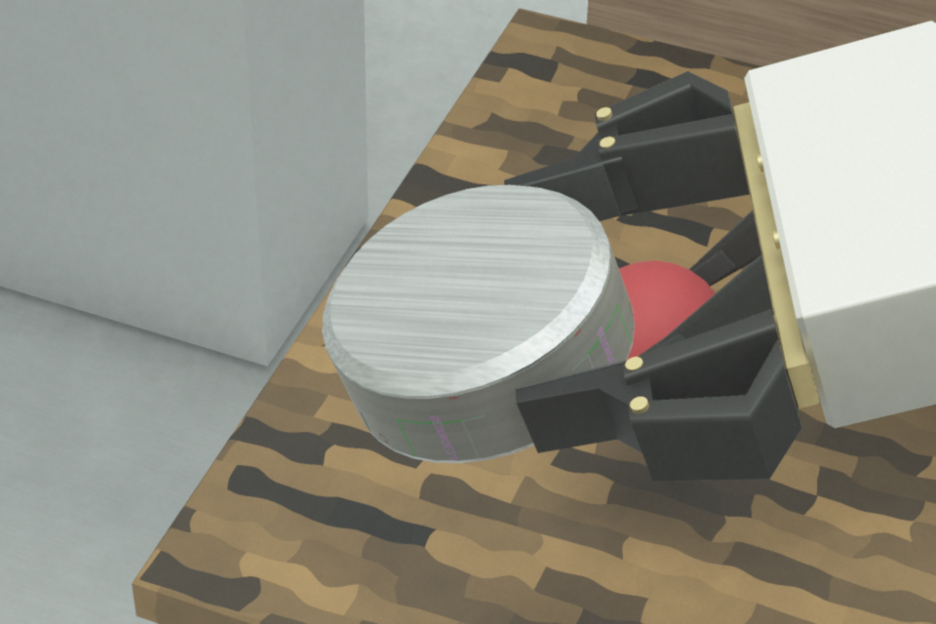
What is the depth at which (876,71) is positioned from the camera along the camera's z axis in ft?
1.852

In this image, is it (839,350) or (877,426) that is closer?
(839,350)

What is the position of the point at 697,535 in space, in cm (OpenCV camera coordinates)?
(11.5, 11.2, 100.5)

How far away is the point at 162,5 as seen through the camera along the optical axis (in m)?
1.776

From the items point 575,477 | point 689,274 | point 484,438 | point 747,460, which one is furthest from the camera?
point 575,477

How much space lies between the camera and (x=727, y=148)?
58.5cm

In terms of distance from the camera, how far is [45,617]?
1.803m

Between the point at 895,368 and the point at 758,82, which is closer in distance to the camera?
the point at 895,368

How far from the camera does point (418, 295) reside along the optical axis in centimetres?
56.2

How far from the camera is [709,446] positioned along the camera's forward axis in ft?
1.661

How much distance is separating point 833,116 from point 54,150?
1487 mm

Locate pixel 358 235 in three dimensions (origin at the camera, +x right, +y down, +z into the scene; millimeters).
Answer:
(-120, -84, 2196)

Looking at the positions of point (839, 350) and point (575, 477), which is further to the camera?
point (575, 477)

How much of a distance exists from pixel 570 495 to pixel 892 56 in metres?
0.490

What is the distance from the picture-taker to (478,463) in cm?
103.8

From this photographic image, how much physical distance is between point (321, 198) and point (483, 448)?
152.3cm

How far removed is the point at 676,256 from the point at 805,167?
617mm

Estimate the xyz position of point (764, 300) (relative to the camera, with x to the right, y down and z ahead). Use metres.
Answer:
(0.122, -0.005, 0.826)

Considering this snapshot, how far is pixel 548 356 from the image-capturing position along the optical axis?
534mm

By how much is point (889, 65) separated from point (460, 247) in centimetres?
13.1

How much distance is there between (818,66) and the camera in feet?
1.885

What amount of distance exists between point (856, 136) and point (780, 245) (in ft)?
0.132

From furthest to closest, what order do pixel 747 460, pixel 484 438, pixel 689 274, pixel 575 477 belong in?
1. pixel 575 477
2. pixel 689 274
3. pixel 484 438
4. pixel 747 460
